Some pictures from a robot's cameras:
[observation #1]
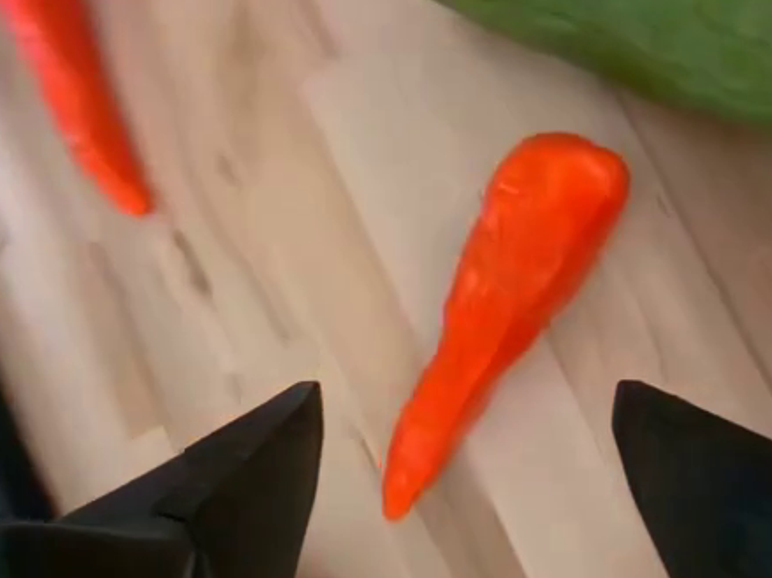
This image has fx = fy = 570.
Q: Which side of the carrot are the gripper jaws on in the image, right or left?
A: left
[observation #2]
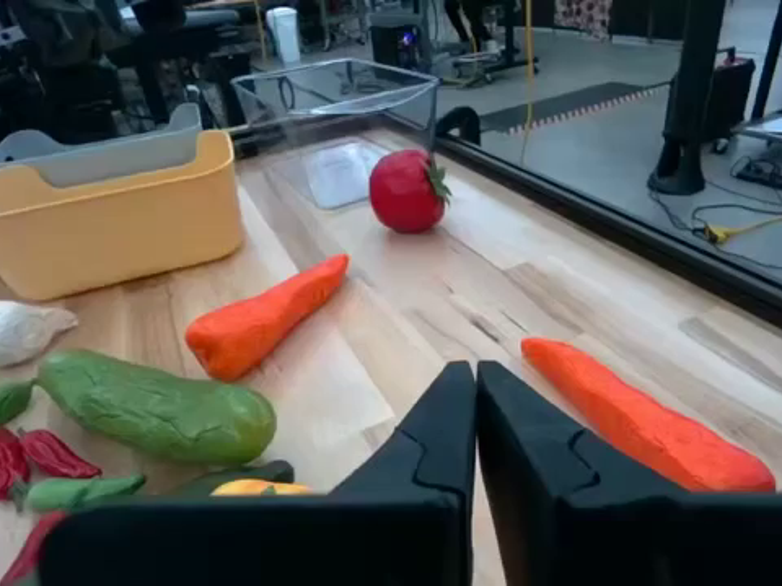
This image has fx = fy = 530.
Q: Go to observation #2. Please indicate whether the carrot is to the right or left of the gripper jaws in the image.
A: left
